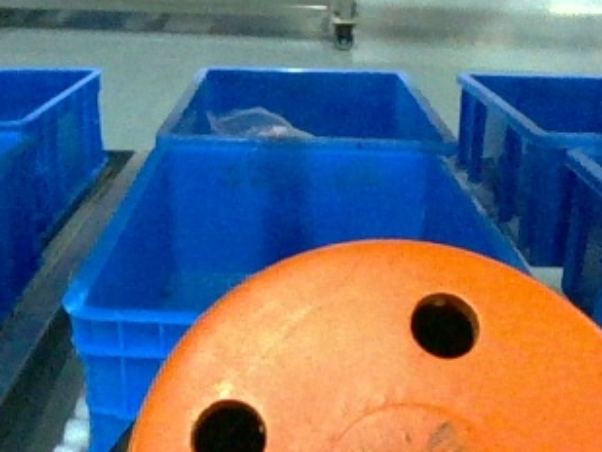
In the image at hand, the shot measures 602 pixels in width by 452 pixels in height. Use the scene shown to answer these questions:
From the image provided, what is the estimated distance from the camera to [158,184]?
0.81 metres

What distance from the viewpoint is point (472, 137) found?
48.27 inches

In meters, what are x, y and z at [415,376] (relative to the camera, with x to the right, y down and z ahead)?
(0.010, 0.014, 0.071)

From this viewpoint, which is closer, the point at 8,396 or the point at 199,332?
the point at 199,332

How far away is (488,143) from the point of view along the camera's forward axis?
1154 mm

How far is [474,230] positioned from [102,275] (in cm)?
33.0

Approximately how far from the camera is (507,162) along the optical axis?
1.04m

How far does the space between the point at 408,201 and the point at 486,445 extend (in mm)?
831

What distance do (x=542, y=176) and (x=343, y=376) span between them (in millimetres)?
915

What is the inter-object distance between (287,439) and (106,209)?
1.03 meters

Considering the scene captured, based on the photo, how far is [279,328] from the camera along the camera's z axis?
0.07 meters

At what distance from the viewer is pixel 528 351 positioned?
0.07 m

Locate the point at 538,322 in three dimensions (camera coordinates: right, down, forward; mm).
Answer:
(22, 9, 72)

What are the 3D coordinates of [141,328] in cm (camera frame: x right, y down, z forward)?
(-10.0, 6.5, 48.5)

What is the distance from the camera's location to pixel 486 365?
0.07m

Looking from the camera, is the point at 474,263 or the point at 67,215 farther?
the point at 67,215

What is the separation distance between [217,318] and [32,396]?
670mm

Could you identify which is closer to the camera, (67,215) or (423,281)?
(423,281)

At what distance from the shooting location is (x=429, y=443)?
0.229 ft

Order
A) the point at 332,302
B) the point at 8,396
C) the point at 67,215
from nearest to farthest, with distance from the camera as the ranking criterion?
the point at 332,302 → the point at 8,396 → the point at 67,215

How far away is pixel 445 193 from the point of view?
32.15 inches

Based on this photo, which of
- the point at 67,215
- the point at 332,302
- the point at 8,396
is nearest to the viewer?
the point at 332,302

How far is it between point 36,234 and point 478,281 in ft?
2.95
